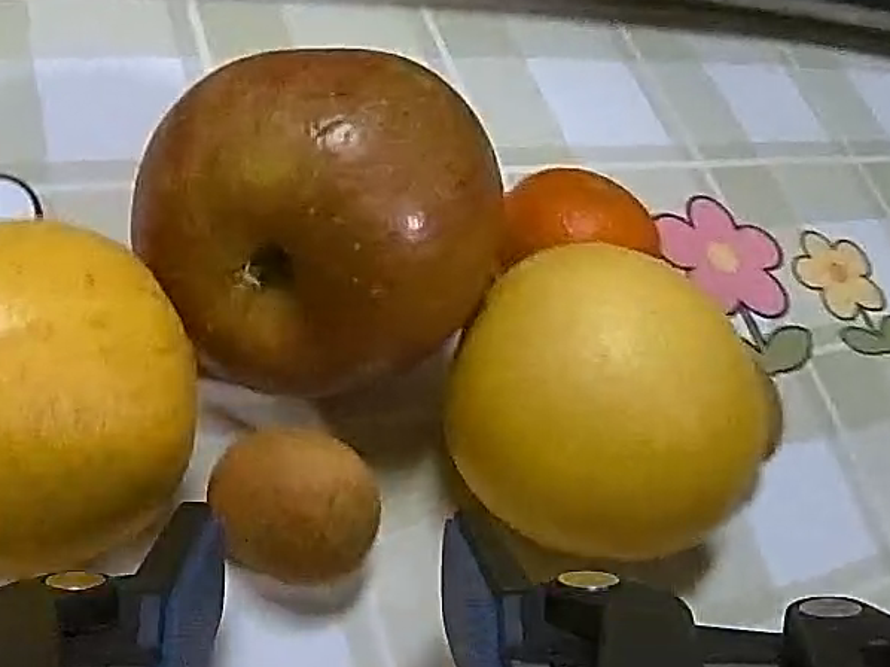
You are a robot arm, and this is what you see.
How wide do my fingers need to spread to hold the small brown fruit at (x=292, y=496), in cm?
2.9
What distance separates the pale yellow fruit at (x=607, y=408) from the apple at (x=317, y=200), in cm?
5.9
